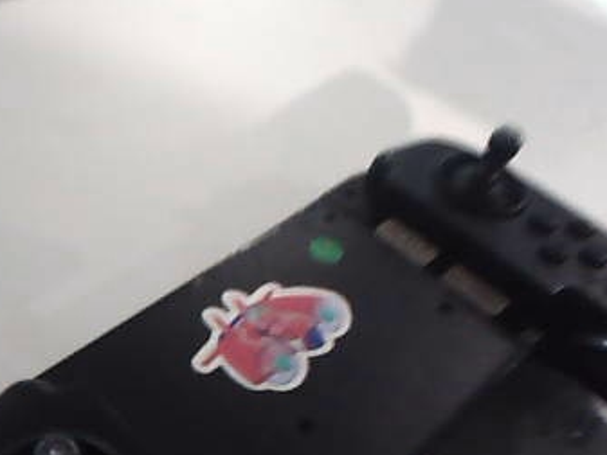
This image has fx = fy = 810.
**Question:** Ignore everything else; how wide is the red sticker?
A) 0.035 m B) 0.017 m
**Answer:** A) 0.035 m

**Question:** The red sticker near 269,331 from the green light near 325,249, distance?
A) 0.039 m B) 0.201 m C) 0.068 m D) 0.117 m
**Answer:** A) 0.039 m

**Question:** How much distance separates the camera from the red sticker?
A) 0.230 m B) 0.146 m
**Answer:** A) 0.230 m

